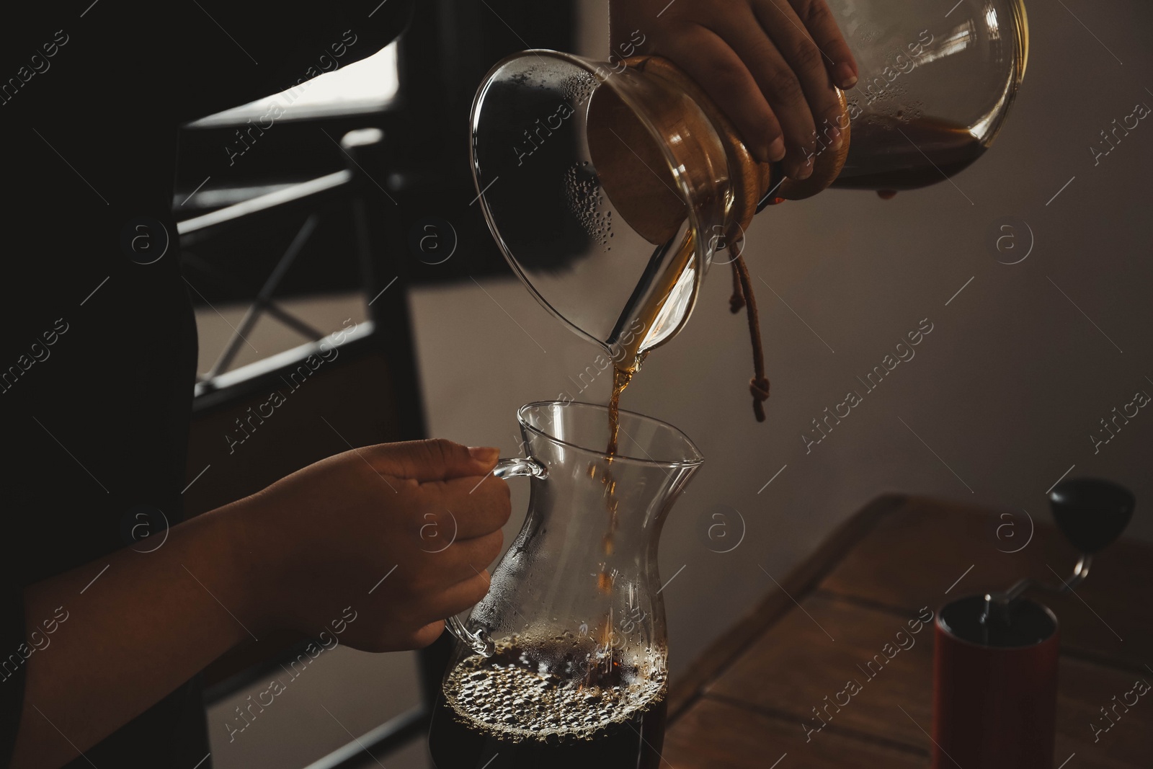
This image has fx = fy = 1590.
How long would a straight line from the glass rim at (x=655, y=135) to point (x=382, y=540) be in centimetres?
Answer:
Around 19.1 cm
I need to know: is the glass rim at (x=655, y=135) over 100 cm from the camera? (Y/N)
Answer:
N
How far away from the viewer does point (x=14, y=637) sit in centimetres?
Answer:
Around 54.9 cm
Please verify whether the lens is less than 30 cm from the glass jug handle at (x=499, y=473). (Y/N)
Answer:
N
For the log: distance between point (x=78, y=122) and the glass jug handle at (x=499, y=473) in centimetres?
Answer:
Around 22.7 cm
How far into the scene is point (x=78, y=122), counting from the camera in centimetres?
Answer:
Around 65.4 cm
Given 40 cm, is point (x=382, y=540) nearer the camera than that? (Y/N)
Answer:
N
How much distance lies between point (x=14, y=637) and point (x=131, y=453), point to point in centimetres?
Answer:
Around 14.6 cm
